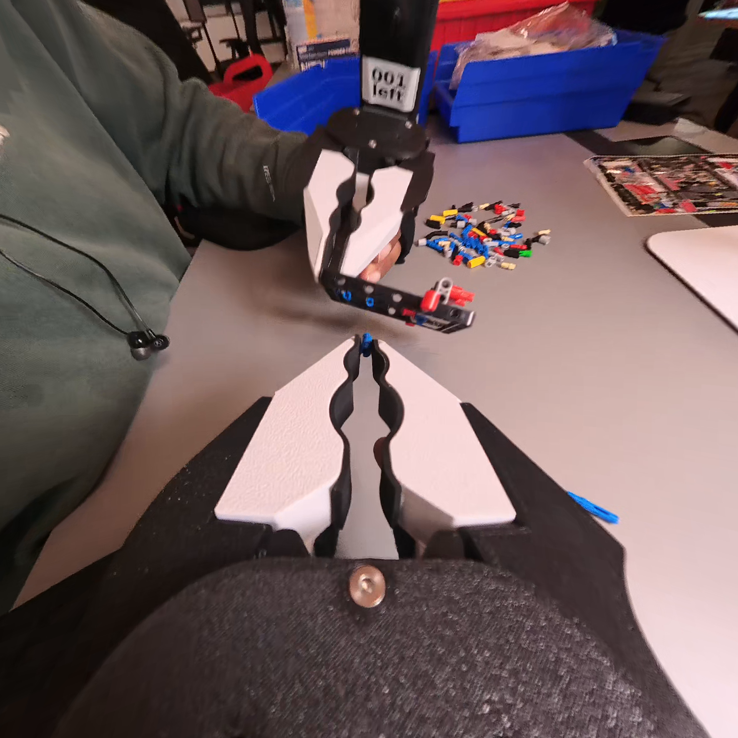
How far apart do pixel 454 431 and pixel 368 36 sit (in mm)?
246

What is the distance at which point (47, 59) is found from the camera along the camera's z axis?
0.737 feet

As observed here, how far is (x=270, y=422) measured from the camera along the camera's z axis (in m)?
0.09

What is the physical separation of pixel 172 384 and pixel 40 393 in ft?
0.26

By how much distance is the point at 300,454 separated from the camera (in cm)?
7.7

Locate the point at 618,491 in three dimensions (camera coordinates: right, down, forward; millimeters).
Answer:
(136, 67, 169)

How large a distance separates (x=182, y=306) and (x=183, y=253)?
0.08 m

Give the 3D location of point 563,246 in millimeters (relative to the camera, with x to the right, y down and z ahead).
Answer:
(199, -125, 317)

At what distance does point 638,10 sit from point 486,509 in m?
4.13

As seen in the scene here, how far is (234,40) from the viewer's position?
337.2cm

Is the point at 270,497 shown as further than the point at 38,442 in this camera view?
No

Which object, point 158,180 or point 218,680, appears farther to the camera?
point 158,180

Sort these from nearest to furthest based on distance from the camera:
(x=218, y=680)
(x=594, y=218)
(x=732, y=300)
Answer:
(x=218, y=680) → (x=732, y=300) → (x=594, y=218)

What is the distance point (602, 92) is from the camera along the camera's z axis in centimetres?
47.7

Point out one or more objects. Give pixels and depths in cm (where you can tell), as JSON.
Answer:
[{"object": "small blue pin", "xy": [365, 346]}, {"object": "instruction booklet", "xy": [663, 183], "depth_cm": 38.2}, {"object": "white tray", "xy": [703, 259], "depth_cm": 28.0}]

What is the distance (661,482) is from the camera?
170 mm

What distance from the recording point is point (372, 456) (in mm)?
194

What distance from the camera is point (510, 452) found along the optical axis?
78 mm
